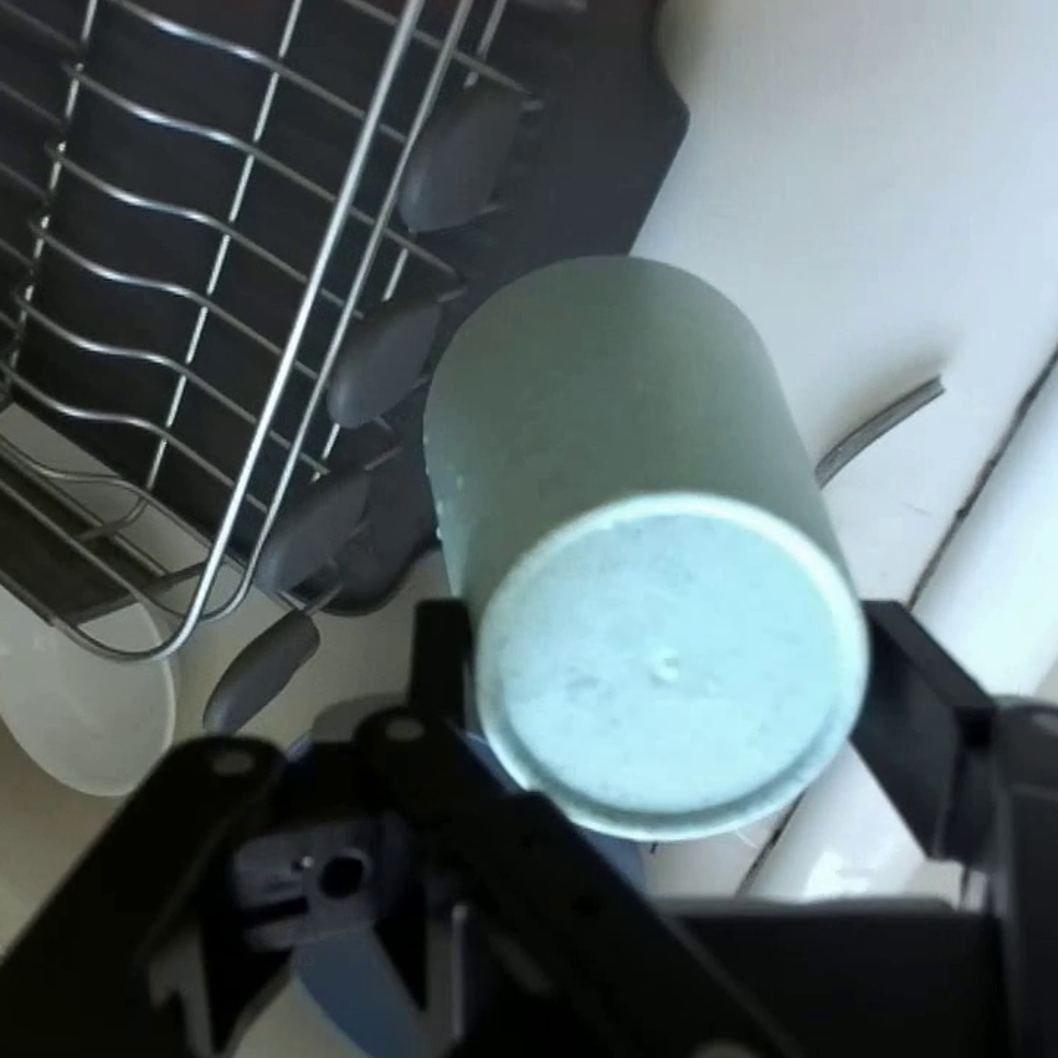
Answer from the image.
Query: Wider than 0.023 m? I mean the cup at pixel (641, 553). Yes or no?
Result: yes
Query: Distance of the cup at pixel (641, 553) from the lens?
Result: 14.9 cm
